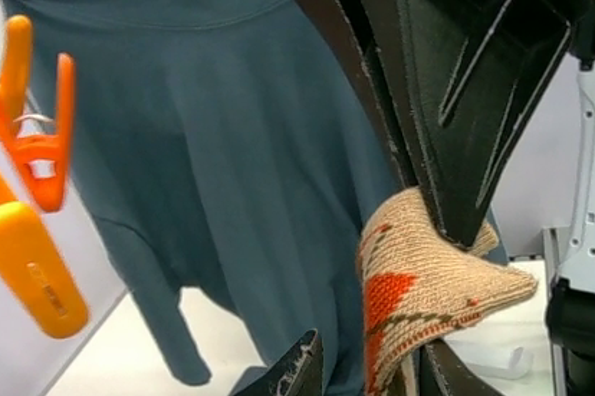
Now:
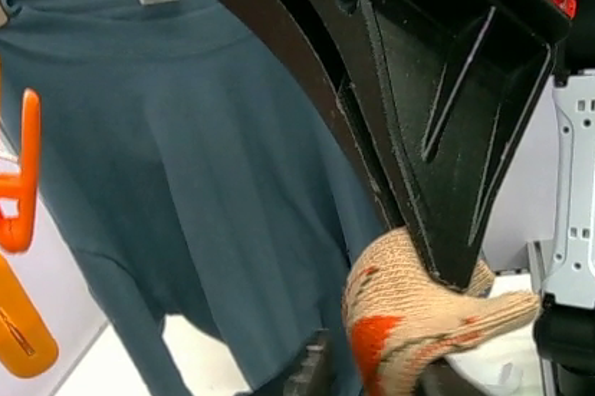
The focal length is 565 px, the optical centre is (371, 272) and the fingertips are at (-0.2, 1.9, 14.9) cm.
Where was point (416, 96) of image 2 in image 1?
[437, 65]
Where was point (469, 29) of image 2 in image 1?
[493, 2]
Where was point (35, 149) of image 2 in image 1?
[70, 112]
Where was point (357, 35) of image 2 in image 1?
[385, 2]
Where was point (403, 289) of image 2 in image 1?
[413, 243]
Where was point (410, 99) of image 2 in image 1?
[431, 67]
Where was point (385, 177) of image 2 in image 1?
[403, 138]
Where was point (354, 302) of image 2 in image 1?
[369, 259]
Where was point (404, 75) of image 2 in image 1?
[427, 43]
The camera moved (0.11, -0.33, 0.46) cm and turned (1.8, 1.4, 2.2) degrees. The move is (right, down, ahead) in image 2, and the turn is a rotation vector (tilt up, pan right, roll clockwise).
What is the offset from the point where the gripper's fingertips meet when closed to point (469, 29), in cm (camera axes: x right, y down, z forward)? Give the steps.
Same point in image 1: (493, 2)
Lens distortion: small
With the camera's turn undone = (493, 2) rotated by (-1.8, -1.4, -2.2) degrees = (467, 21)
Disparity in y = 21 − 29 = -8 px, too small to triangulate
Depth ≈ 16.1 cm
Right of the camera = (x − centre x) × depth / focal length = (469 − 371) × 16.1 / 565 = 2.8 cm
Down from the camera = (y − centre y) × depth / focal length = (29 − 272) × 16.1 / 565 = -6.9 cm
Offset = (right, down, depth) − fingertips = (2.8, -6.9, 16.1) − (-0.2, 1.9, 14.9) = (3.0, -8.8, 1.2) cm
Would the fingertips close on that exact spot? no
